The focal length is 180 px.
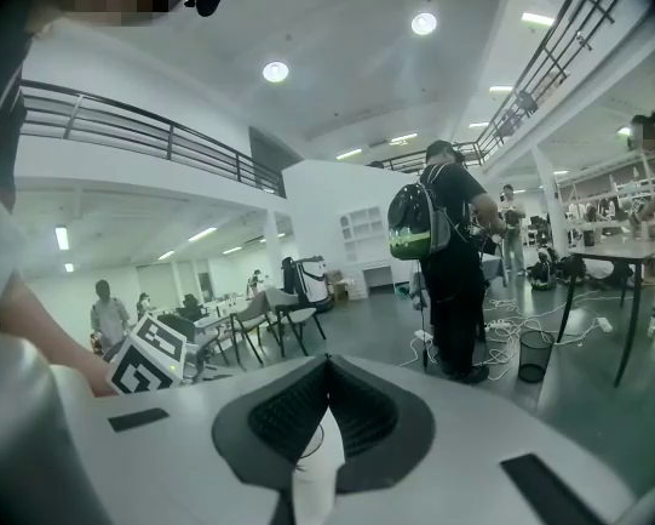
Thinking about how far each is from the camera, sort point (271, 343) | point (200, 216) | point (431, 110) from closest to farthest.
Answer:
point (271, 343)
point (200, 216)
point (431, 110)

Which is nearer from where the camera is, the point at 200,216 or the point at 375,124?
the point at 200,216

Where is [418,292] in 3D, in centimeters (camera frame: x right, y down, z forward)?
(86.1, 28.7, 161.6)

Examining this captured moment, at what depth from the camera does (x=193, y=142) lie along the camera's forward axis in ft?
9.897

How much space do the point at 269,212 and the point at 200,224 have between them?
225.1 cm

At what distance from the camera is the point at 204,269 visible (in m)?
8.499

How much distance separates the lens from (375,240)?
4.922 m

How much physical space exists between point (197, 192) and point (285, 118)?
17.010 feet

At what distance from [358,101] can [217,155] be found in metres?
6.017

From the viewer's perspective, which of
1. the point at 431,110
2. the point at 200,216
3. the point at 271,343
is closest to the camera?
the point at 271,343

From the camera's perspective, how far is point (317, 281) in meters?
4.453

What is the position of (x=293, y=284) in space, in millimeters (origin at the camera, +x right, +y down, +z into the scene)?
(-744, 480, 3935)

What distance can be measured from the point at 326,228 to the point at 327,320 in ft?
9.096

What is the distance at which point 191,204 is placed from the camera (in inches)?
140.30

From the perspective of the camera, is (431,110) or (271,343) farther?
(431,110)

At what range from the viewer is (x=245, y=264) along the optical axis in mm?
9290

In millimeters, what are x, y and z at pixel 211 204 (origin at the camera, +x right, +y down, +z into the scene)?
(-2641, -1326, 3627)

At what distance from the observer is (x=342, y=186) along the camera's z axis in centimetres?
513.8

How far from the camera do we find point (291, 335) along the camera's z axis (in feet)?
11.121

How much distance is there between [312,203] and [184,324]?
4.651 metres

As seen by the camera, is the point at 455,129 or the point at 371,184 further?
the point at 455,129

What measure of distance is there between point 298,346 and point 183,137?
4823mm

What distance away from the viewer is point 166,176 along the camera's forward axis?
2445mm
